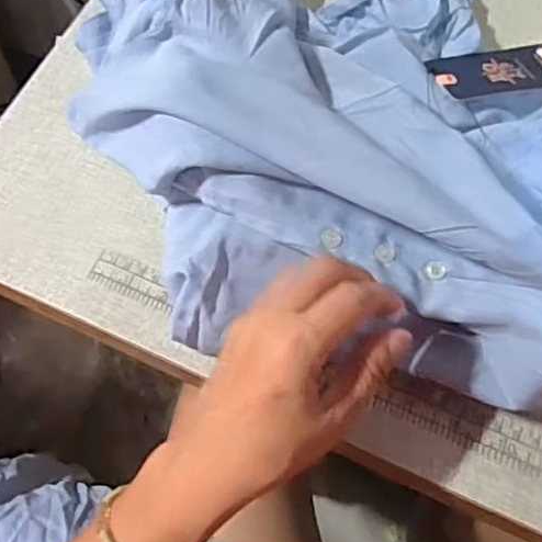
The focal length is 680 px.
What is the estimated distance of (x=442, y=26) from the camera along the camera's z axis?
46.7 cm

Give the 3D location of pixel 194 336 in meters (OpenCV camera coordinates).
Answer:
(-0.043, 0.035, 0.376)

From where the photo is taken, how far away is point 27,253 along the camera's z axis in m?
0.42

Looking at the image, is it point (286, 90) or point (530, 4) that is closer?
point (286, 90)

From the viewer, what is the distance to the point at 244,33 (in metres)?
0.40

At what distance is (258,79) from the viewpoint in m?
0.39

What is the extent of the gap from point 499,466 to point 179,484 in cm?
17.2

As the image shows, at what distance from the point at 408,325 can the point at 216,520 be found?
0.15 meters

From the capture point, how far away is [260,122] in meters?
0.37

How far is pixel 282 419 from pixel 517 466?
0.15 meters

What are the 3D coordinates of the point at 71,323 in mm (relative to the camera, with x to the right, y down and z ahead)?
(-121, 30, 404)

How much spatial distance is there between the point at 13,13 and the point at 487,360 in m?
1.01

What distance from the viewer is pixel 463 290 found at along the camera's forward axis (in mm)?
360

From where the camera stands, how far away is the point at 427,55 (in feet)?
1.49

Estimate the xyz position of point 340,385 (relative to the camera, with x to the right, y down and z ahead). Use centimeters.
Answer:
(3.1, 5.1, 31.3)

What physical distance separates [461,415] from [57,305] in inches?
9.48

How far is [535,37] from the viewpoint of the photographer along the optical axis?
483mm

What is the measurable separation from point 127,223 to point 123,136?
0.182 feet

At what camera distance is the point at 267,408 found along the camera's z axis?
30.1cm
